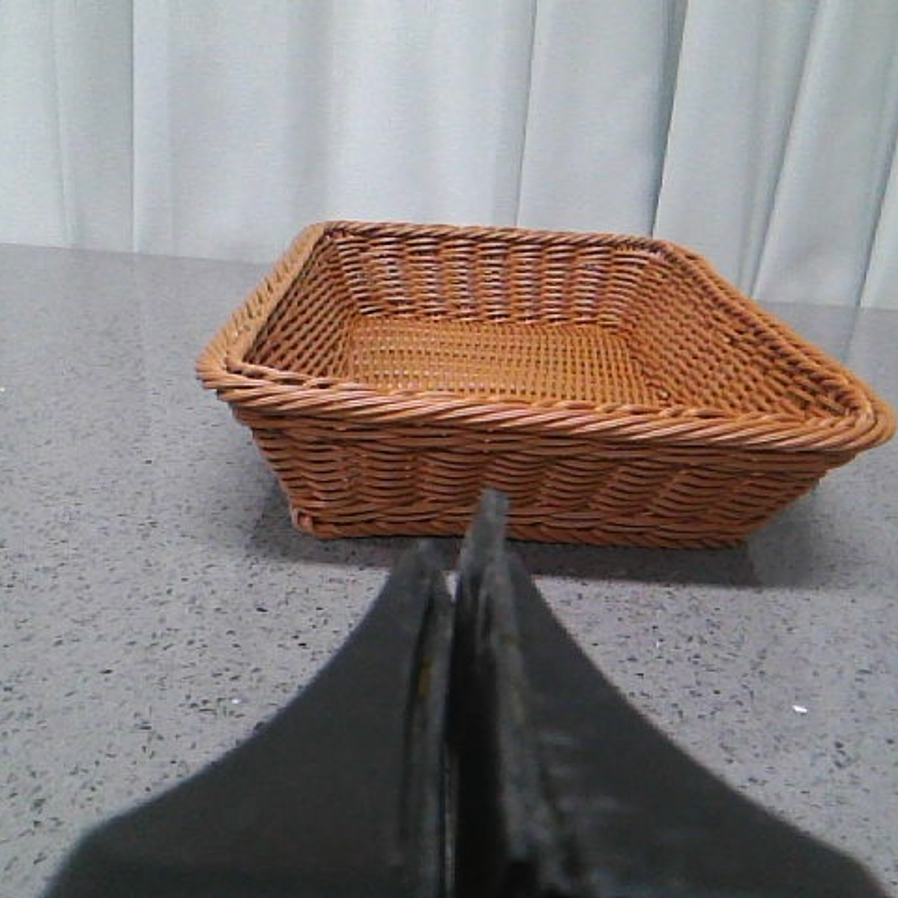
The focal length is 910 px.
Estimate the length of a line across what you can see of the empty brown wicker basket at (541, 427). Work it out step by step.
Physical size ≈ 24.0 cm
Opposite edges: (197, 375), (877, 394)
Apparent size = √((877 - 197)² + (394 - 375)²) = 680 px
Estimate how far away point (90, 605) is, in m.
0.292
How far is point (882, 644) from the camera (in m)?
0.304
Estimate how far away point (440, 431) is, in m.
0.293
